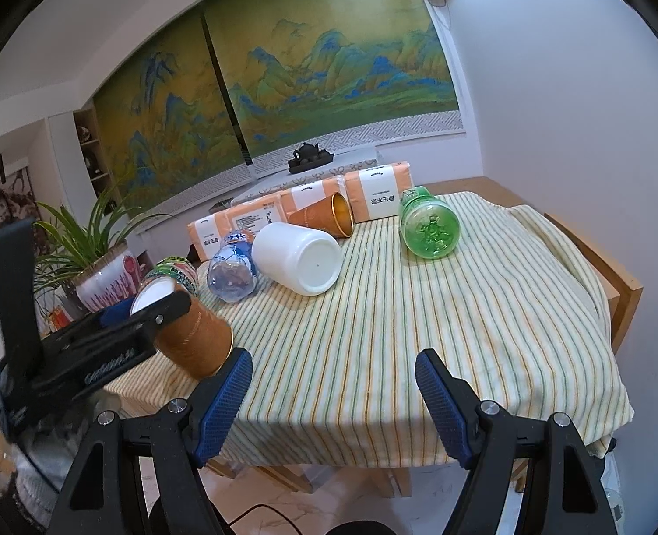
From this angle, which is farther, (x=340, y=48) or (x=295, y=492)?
(x=340, y=48)

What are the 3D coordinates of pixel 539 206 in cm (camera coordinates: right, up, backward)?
(96.0, 29.3, -93.7)

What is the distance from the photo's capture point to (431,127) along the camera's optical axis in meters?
1.485

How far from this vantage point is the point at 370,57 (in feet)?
4.285

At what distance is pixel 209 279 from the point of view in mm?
313

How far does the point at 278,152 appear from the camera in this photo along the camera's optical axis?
172.7 centimetres

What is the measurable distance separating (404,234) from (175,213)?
2304 mm

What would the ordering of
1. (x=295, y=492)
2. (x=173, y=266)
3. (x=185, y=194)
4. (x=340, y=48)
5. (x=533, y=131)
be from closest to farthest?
(x=173, y=266) < (x=295, y=492) < (x=533, y=131) < (x=340, y=48) < (x=185, y=194)

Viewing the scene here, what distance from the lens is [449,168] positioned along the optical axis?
1.595 meters

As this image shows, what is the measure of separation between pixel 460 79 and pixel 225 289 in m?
1.834

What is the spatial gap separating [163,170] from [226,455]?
2.320 meters

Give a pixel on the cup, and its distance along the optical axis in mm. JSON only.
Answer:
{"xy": [196, 340], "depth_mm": 206}

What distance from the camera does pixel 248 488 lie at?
694 mm

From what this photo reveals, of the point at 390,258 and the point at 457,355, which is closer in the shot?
the point at 457,355

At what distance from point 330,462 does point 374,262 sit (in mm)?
228

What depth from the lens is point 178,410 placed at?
6.8 cm

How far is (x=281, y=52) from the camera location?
1.346 metres

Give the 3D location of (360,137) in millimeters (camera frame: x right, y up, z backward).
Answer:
(198, 845, -1606)
